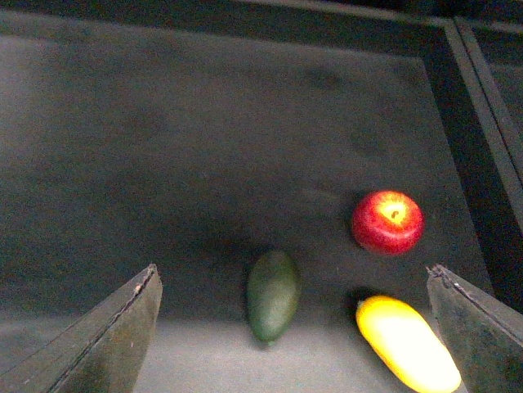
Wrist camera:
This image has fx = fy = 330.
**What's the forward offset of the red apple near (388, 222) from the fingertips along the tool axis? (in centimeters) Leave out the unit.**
22.5

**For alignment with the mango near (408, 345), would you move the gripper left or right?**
right

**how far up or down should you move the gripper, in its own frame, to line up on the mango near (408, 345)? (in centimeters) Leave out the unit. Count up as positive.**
-21.1

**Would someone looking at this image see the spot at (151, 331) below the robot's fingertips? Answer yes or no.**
yes

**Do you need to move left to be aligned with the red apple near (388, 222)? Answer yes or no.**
no

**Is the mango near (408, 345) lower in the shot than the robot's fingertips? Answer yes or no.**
yes

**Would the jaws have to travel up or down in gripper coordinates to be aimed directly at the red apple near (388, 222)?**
down

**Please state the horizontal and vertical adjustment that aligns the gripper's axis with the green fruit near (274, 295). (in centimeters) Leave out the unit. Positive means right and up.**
(0.4, -17.5)

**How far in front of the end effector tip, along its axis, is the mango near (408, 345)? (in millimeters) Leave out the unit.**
128

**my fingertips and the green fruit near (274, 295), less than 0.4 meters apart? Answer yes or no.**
yes

